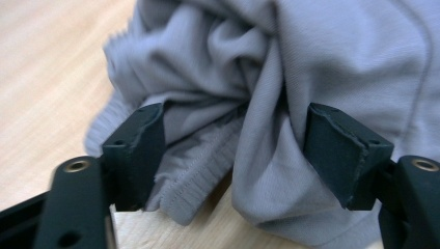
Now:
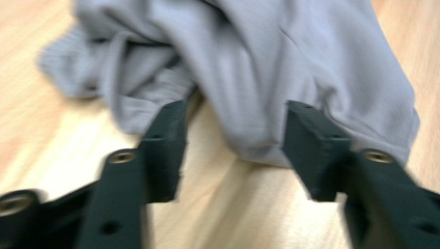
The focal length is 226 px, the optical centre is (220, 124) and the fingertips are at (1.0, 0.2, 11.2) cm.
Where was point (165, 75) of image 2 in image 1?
[210, 133]
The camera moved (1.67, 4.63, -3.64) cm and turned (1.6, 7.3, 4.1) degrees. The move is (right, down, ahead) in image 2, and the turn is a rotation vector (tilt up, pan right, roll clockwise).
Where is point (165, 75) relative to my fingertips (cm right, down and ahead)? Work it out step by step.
In image 1: (210, 133)
Lens distortion: small
Corrected for the turn = (210, 133) rotated by (-1.6, -7.3, -4.1) degrees = (182, 141)
Shift in y = 141 - 75 = 66 px
Pixels from centre = 141 - 124 = 17 px
Depth = (focal length · move down - pixels from centre · move ahead) / shift = (226 · 4.63 - 17 · (-3.64)) / 66 = (1046.38 - (-61.88)) / 66 = 1108.26 / 66 = 16.8 cm
Right of the camera = (x - centre x) · depth / focal length = (165 - 220) · 16.8 / 226 = -4.1 cm
Down from the camera = (y - centre y) · depth / focal length = (75 - 124) · 16.8 / 226 = -3.6 cm
From the fingertips = (right, down, depth) - fingertips = (-4.1, -3.6, 16.8) - (1.0, 0.2, 11.2) = (-5.1, -3.8, 5.6) cm
Between the fingers? no
